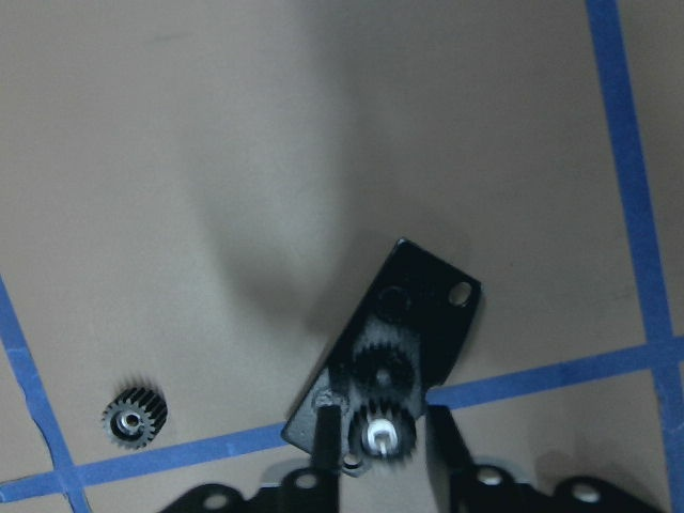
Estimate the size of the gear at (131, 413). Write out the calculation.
True size ≈ 2.0 cm
Edge pixels: (116, 398), (154, 436)
Size in pixels = √((154 - 116)² + (436 - 398)²) = 54 px
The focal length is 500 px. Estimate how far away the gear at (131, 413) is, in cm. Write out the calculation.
Depth = focal length · true size / size in pixels = 500 · 2.0 / 54 = 18.5 cm
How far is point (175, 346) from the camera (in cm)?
19.0
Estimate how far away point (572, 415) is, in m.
0.190
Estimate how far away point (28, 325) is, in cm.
19.1
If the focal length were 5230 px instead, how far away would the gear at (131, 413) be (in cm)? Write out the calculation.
Depth = focal length · true size / size in pixels = 5230 · 2.0 / 54 = 193.7 cm
